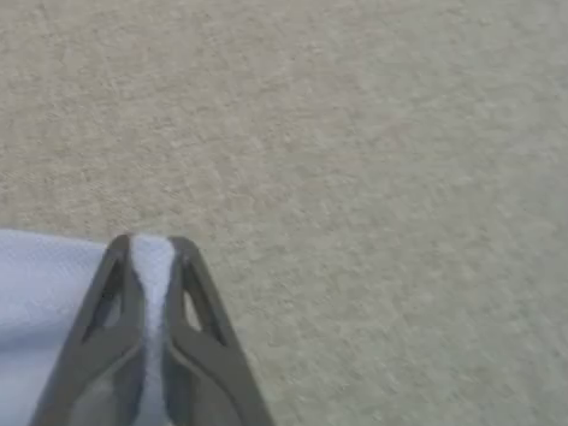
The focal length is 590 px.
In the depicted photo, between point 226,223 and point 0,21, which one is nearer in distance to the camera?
point 226,223

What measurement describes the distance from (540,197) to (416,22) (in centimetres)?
6.3

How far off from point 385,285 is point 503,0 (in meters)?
0.11

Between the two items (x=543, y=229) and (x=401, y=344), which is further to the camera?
(x=543, y=229)

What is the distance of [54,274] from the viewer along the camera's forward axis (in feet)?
0.39

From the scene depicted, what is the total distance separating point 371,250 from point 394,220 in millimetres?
10

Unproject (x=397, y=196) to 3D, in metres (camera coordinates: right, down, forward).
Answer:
(0.027, -0.004, 0.156)

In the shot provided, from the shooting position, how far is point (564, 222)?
160 millimetres

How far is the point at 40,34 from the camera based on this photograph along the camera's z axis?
169mm

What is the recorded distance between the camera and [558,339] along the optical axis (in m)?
0.14

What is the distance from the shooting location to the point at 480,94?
6.99 inches

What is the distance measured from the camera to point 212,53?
0.17m

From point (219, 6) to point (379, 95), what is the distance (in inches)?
2.18

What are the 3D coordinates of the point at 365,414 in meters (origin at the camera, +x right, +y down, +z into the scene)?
(0.016, 0.041, 0.130)

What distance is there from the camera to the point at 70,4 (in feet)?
0.58

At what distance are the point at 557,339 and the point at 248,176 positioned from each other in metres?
0.07

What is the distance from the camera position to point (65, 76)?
0.532 ft

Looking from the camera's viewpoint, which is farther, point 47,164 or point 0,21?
point 0,21

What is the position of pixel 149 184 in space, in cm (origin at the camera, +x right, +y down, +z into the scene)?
(-3.3, -0.7, 14.7)

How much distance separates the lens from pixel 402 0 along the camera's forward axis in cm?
19.3
